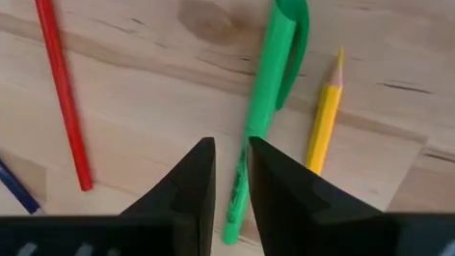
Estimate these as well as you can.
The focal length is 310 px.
Input: To bring the yellow pencil near (324, 126) and the gripper together by moving only the yellow pencil near (324, 126), which way should it go in the camera view: right or left?
Output: left
Input: Sorting by position in the frame with the highest in the image listed first, which of the green pen near (261, 86) or the yellow pencil near (324, 126) comes first?
Output: the green pen
